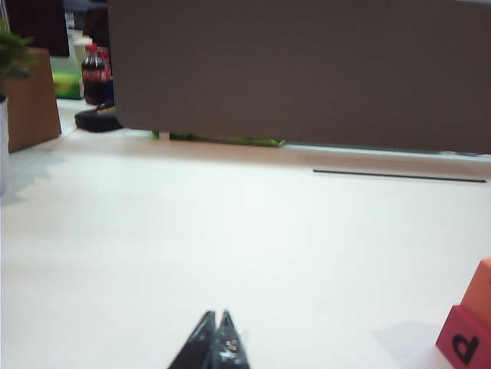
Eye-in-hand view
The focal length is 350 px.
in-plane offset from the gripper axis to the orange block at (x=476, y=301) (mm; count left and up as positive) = (-195, -147)
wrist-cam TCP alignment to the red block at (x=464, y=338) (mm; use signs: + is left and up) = (-188, -178)
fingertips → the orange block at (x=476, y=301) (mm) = 284
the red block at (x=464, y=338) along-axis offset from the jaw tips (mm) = 133
